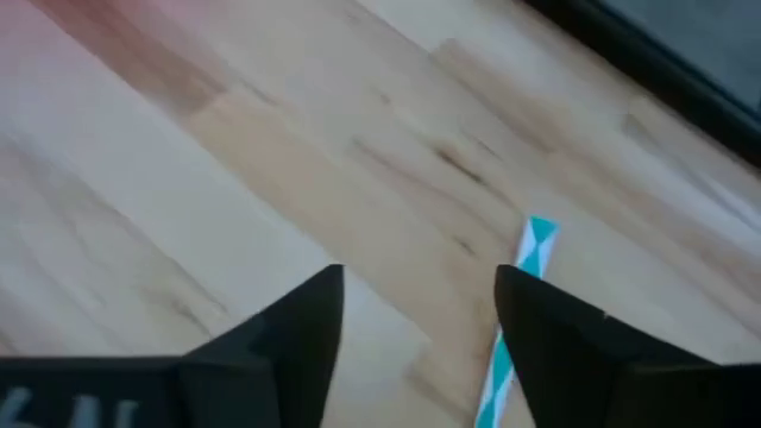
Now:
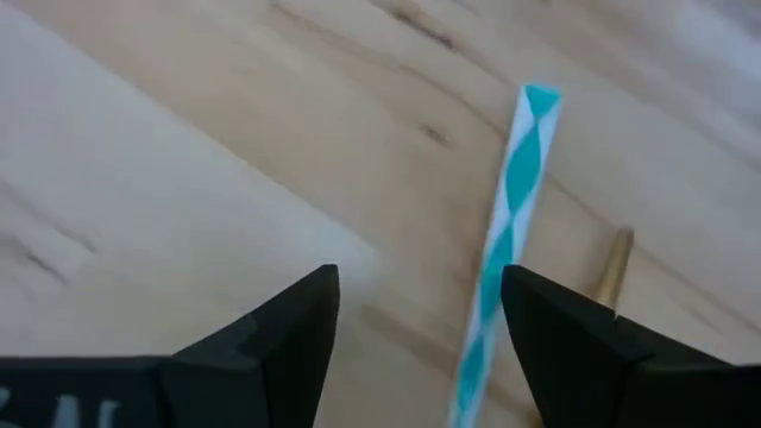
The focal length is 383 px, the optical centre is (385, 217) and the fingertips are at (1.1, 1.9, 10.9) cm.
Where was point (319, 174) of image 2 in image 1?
[381, 269]
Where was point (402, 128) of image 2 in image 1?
[441, 240]
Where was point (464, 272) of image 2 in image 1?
[481, 352]
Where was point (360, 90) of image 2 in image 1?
[413, 210]
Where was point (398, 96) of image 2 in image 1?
[440, 216]
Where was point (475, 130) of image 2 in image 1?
[493, 246]
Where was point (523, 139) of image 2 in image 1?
[527, 255]
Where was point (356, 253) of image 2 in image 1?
[405, 330]
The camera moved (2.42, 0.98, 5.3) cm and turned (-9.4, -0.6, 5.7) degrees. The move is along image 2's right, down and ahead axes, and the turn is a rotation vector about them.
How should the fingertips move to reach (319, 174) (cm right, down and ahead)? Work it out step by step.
In image 1: (381, 269)
Lens distortion: small
With the camera's turn undone = (381, 269) rotated by (9.4, 0.6, -5.7) degrees = (387, 206)
Shift in x = 387 − 319 = 68 px
Pixels from centre = 387 − 385 = 2 px
Depth = (focal length × move right − pixels from centre × move ahead) ÷ shift = (383 × 2.42 − 2 × 5.3) ÷ 68 = (926.86 − 10.6) ÷ 68 = 916.26 ÷ 68 = 13.5 cm
Right of the camera = (x − centre x) × depth ÷ focal length = (319 − 385) × 13.5 ÷ 383 = -2.3 cm
Down from the camera = (y − centre y) × depth ÷ focal length = (174 − 217) × 13.5 ÷ 383 = -1.5 cm
Offset = (right, down, depth) − fingertips = (-2.3, -1.5, 13.5) − (1.1, 1.9, 10.9) = (-3.4, -3.4, 2.6) cm
Between the fingers? no
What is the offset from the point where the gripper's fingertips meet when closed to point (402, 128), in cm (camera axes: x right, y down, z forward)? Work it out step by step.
In image 1: (441, 240)
Lens distortion: small
With the camera's turn undone = (441, 240) rotated by (9.4, 0.6, -5.7) degrees = (444, 171)
Shift in y = 171 − 128 = 43 px
Pixels from centre = 171 − 217 = -46 px
Depth = (focal length × move down − pixels from centre × move ahead) ÷ shift = (383 × 0.98 − (-46) × 5.3) ÷ 43 = (375.34 − (-243.8)) ÷ 43 = 619.14 ÷ 43 = 14.4 cm
Right of the camera = (x − centre x) × depth ÷ focal length = (402 − 385) × 14.4 ÷ 383 = 0.6 cm
Down from the camera = (y − centre y) × depth ÷ focal length = (128 − 217) × 14.4 ÷ 383 = -3.3 cm
Offset = (right, down, depth) − fingertips = (0.6, -3.3, 14.4) − (1.1, 1.9, 10.9) = (-0.5, -5.2, 3.5) cm
Between the fingers? no
